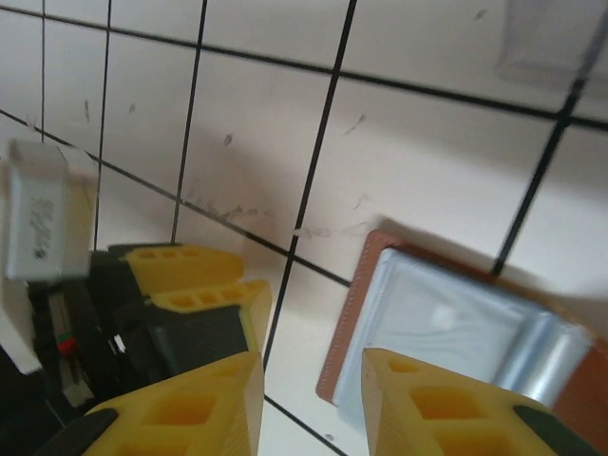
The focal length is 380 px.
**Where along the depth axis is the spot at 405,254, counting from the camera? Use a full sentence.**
From the lens, the spot at 405,254 is about 0.167 meters away.

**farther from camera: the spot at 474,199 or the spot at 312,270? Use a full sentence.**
When the spot at 474,199 and the spot at 312,270 are compared by camera distance, the farther is the spot at 312,270.

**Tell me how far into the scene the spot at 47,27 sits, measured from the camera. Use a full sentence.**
Measured from the camera, the spot at 47,27 is 0.323 meters away.

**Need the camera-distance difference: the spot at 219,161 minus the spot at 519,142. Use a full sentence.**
The depth offset of the spot at 219,161 relative to the spot at 519,142 is 0.089 meters.

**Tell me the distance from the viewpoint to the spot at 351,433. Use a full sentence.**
The camera is separated from the spot at 351,433 by 0.212 meters.

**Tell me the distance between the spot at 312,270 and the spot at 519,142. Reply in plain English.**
Straight-line distance, the spot at 312,270 to the spot at 519,142: 0.117 meters.

